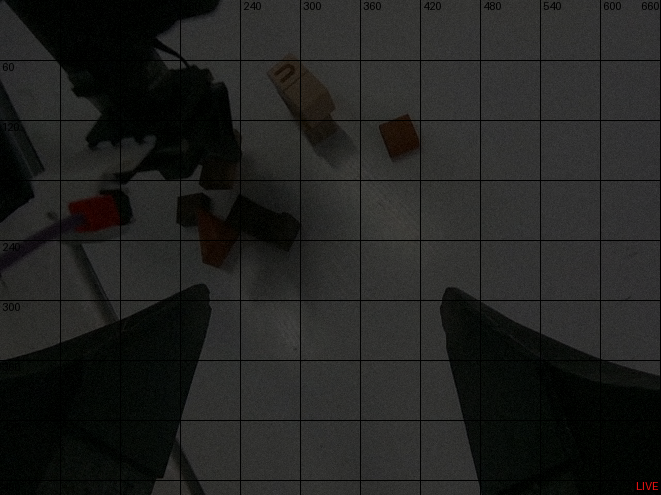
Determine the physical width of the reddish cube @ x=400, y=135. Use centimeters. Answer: 3.0 cm
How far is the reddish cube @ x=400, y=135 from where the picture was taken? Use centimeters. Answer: 37.4 cm
